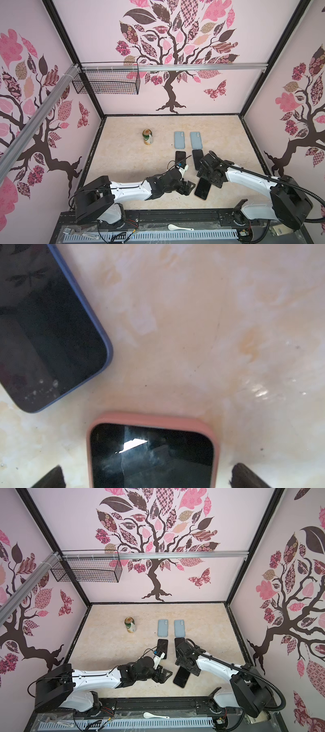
In a straight line, how far is the pink phone case at x=148, y=417 from the fingertips?
Options: 29 mm | 56 mm
29 mm
